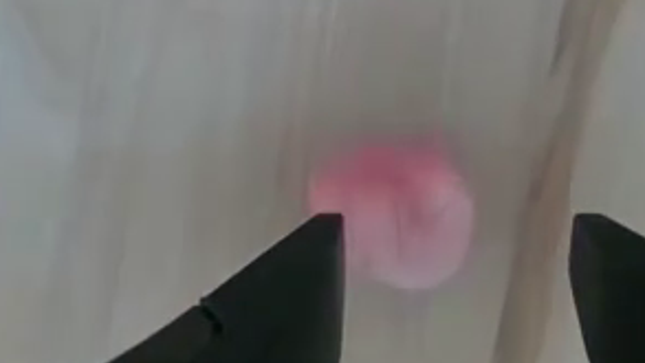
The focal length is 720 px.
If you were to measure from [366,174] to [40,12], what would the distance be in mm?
73

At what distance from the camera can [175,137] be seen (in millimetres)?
151

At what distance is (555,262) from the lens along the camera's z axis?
0.15 meters

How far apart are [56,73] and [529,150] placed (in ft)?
0.33

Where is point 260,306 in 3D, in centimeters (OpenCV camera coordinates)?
(-0.6, 1.3, 7.6)

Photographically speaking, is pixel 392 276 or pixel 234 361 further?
pixel 392 276

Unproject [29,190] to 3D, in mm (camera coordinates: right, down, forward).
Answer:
(-59, 1, 153)

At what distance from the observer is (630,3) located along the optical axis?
0.474 feet

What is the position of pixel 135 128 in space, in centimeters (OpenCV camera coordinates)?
(-3.8, -1.1, 15.1)

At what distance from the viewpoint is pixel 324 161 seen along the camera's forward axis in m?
0.15

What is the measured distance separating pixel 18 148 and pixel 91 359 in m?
0.05

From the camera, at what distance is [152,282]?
0.15 m

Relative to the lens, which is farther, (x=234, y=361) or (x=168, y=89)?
(x=168, y=89)

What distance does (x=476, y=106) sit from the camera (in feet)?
0.49

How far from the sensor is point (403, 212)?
0.14m

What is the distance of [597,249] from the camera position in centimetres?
9.1

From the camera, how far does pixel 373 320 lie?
156 millimetres

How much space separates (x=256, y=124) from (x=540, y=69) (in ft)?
0.20

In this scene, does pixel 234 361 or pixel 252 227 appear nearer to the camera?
pixel 234 361

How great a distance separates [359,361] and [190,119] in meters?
0.06

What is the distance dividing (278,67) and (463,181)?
46 millimetres
